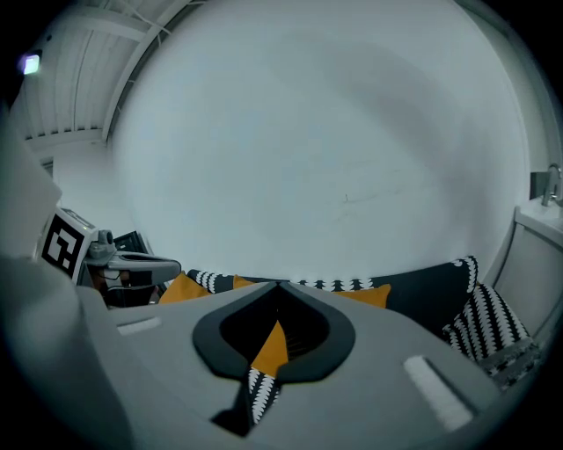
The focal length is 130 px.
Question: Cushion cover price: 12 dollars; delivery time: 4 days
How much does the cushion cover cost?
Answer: 12 dollars

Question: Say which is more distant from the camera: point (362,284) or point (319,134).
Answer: Point (362,284).

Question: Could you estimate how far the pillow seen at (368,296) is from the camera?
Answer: About 29.8 centimeters.

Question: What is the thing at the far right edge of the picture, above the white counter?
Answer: It looks like a metal faucet.

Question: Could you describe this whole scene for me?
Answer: A wide fisheye view looks over a grey gripper toward a big, mostly bare pale wall. Along the bottom of the wall are dark, mustard-orange and black-and-white patterned cushions or fabrics. A white counter stands on the right, and a cube with a black-and-white marker is on the left.

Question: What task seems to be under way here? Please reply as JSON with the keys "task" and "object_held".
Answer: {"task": "unclear, the gripper is just facing a seating area with cushions", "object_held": null}

